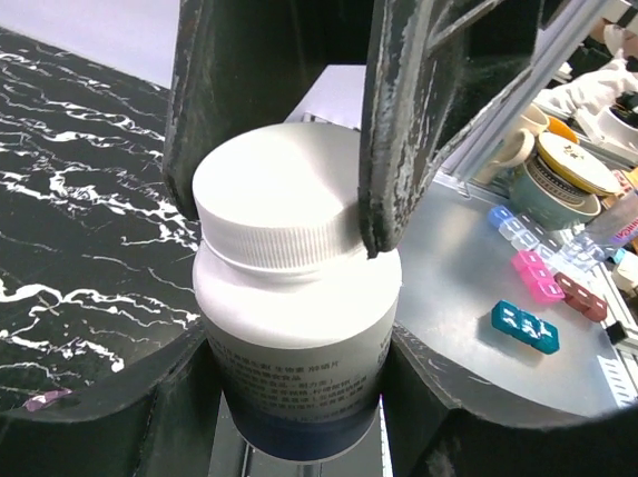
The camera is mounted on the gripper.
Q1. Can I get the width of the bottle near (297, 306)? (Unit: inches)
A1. My estimate is 1.9 inches.

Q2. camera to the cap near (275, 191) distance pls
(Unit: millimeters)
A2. The depth is 85 millimeters.

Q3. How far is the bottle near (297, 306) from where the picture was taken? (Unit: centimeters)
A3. Its depth is about 9.1 centimeters.

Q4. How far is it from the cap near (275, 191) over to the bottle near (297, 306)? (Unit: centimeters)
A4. Just about 2.4 centimeters.

